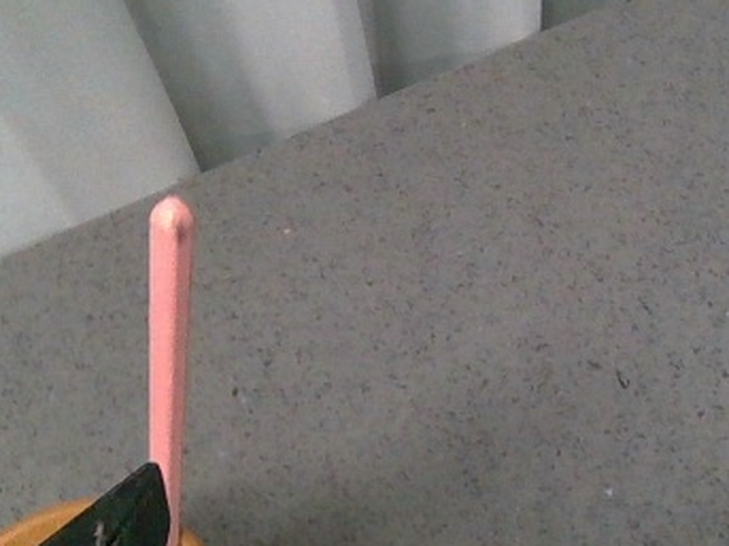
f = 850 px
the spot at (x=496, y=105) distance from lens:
46.7 cm.
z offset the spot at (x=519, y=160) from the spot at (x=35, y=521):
21.5 cm.
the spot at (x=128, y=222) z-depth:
45.1 cm.
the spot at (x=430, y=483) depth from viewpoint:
34.7 cm.
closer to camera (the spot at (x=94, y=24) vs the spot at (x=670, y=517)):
The spot at (x=670, y=517).
